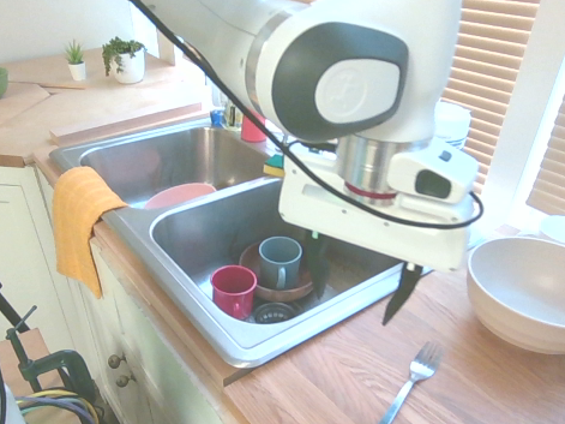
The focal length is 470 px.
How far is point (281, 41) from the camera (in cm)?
32.5
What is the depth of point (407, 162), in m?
0.399
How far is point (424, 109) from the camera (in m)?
0.386
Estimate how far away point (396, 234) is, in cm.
45.8
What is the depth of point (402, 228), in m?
0.452
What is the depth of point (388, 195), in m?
0.436
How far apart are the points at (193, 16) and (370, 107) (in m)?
0.164
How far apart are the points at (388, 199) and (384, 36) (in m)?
0.153
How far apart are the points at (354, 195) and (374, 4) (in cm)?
17.9
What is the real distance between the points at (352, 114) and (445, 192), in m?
0.118
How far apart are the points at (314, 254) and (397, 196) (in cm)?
12.6
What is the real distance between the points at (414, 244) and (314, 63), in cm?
21.4
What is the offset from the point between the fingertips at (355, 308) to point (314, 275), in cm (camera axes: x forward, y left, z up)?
-0.4, 4.9, 3.8
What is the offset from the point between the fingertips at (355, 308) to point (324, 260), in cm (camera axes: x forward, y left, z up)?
-2.3, 4.0, 5.7
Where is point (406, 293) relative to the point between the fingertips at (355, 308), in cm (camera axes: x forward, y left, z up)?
-6.1, -3.9, 2.2
